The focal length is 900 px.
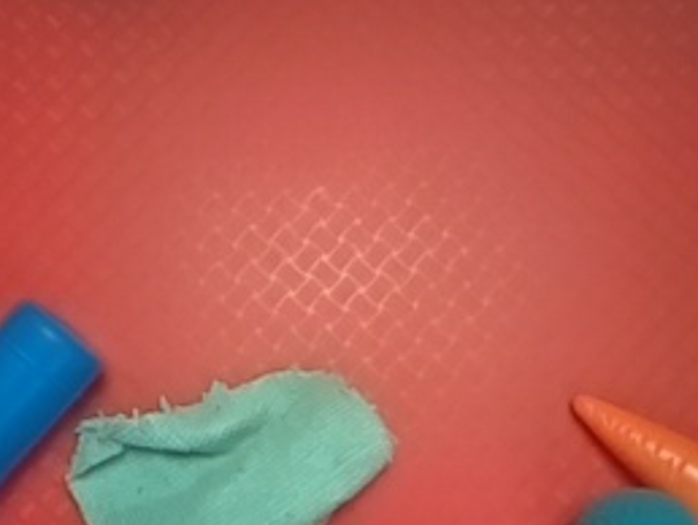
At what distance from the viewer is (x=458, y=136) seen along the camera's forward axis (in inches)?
12.46

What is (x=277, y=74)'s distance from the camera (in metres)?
0.321

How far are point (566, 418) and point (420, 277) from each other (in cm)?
6.7

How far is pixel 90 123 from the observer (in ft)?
1.031

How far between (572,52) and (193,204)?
0.141 metres

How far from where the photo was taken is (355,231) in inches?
12.07

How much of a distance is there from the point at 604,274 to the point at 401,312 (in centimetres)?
7.0

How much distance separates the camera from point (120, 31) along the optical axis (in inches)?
12.73

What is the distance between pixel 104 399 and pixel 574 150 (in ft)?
0.590

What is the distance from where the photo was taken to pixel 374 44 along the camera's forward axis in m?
0.324

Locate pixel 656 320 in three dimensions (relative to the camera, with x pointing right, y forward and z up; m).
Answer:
(0.103, 0.301, -0.019)

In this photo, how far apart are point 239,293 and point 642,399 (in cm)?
13.9

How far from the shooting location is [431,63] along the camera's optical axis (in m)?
0.323

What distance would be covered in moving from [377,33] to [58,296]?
0.466 ft

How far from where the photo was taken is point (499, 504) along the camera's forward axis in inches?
11.17

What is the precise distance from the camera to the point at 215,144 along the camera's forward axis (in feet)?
1.029

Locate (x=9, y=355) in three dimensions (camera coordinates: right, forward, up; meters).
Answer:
(-0.104, 0.270, -0.027)

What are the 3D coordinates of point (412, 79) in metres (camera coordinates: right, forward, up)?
(0.022, 0.322, 0.063)
